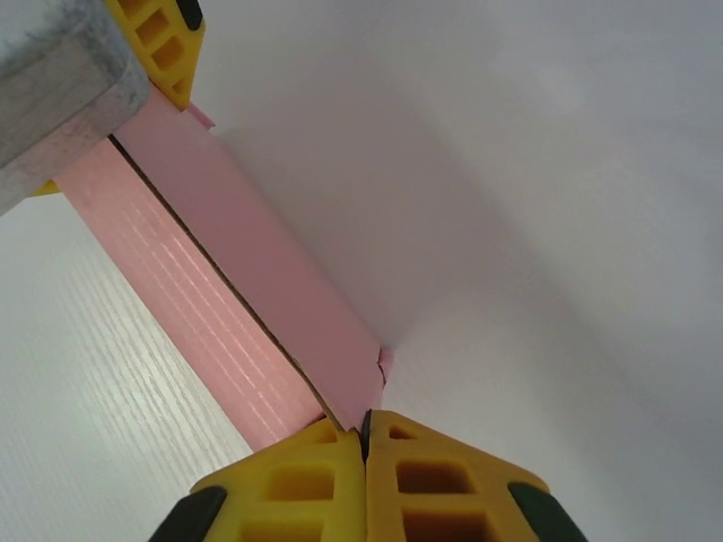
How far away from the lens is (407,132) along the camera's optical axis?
0.227 m

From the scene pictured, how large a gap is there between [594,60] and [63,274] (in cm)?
29.7

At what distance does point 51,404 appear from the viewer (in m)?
0.216

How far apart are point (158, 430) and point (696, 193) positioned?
0.284m

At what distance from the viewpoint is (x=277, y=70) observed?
0.778ft

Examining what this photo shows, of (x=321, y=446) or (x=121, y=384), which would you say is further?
(x=121, y=384)

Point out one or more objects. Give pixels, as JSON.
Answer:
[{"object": "paper box", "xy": [215, 282]}]

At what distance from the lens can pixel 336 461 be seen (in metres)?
0.071

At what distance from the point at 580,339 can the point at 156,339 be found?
205 mm

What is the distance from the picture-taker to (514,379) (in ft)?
0.672

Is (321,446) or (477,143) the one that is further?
(477,143)

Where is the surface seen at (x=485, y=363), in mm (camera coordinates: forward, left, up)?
(207, -57, -44)

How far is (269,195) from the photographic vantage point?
0.226 m

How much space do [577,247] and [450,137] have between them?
83mm

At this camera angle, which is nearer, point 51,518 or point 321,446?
point 321,446

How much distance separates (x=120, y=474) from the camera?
0.685 ft

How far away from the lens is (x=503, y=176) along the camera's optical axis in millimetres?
220

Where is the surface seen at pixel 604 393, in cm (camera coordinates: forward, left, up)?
(20.1, -11.1, -5.7)
